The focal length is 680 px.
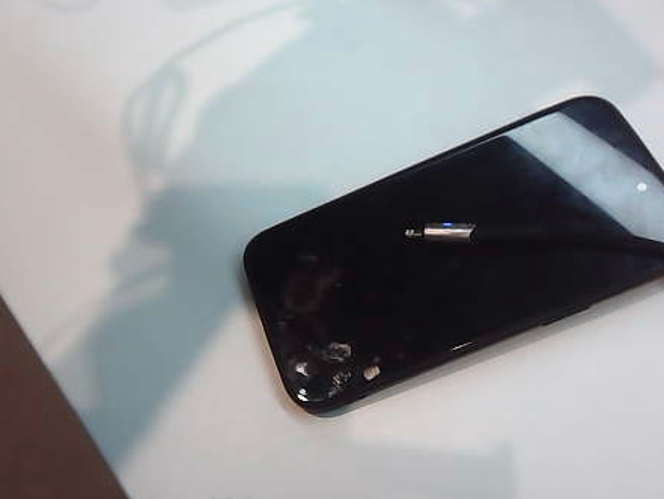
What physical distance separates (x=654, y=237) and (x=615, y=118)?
0.174ft

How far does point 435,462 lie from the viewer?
0.818ft

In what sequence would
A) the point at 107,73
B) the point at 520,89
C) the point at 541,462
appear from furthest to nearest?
the point at 107,73 → the point at 520,89 → the point at 541,462

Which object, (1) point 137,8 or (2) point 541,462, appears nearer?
(2) point 541,462

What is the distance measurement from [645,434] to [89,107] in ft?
0.95

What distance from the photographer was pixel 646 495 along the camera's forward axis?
9.22 inches

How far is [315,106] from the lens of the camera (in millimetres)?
323

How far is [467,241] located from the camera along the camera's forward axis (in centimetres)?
26.9

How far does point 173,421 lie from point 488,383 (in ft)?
0.41

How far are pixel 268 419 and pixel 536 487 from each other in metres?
0.10

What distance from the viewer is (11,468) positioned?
1080mm

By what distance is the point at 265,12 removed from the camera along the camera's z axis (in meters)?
0.35

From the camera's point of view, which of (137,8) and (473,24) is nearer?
(473,24)

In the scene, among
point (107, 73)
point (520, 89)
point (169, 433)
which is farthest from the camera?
point (107, 73)

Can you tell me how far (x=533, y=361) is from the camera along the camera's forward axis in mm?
258

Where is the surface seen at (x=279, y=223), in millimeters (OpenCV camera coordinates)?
(-23, -11, 300)

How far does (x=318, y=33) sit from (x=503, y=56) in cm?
9.0

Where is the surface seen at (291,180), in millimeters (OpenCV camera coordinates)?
(-18, -31, 309)

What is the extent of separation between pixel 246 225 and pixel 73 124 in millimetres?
116

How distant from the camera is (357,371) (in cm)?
25.8

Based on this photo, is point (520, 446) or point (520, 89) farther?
point (520, 89)

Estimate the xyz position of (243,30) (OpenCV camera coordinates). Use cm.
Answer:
(-4.6, -11.2, 35.0)

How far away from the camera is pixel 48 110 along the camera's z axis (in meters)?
0.35
